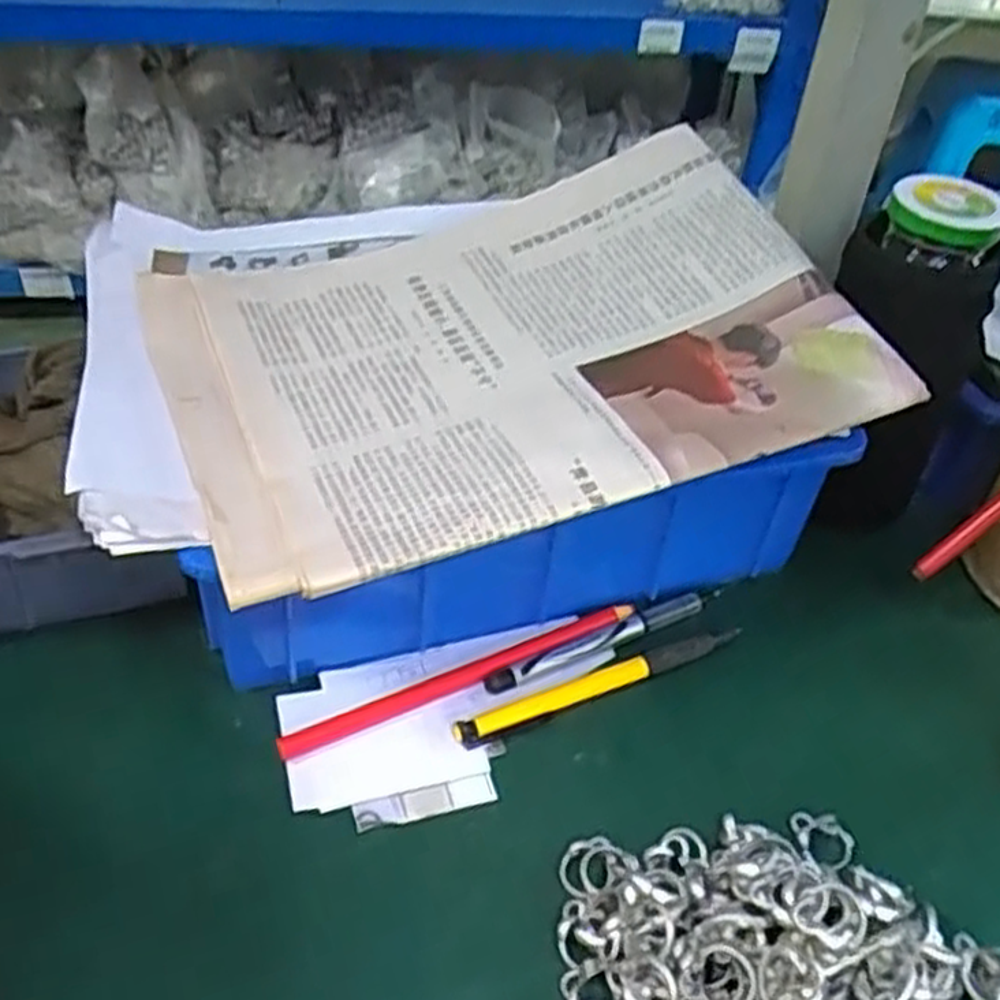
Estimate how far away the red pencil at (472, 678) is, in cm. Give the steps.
Edge pixels: (277, 752), (634, 610)
Physical size parallel to the image plane ≈ 15.7 cm
Size in the image = √((634 − 277)² + (752 − 610)²) = 384 px
Focal length ≈ 990 px
Depth = focal length × physical size / size in the image = 990 × 15.7 / 384 = 40.5 cm
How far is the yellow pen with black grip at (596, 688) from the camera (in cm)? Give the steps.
Edge pixels: (455, 739), (736, 630)
Physical size parallel to the image plane ≈ 12.6 cm
Size in the image = √((736 − 455)² + (739 − 630)²) = 301 px
Depth = focal length × physical size / size in the image = 990 × 12.6 / 301 = 41.4 cm
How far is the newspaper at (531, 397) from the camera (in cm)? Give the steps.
Edge pixels: (222, 591), (921, 376)
Physical size parallel to the image plane ≈ 31.2 cm
Size in the image = √((921 − 222)² + (591 − 376)²) = 731 px
Depth = focal length × physical size / size in the image = 990 × 31.2 / 731 = 42.3 cm
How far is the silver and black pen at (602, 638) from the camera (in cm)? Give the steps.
Edge pixels: (490, 693), (721, 589)
Physical size parallel to the image plane ≈ 11.2 cm
Size in the image = √((721 − 490)² + (693 − 589)²) = 253 px
Depth = focal length × physical size / size in the image = 990 × 11.2 / 253 = 43.8 cm
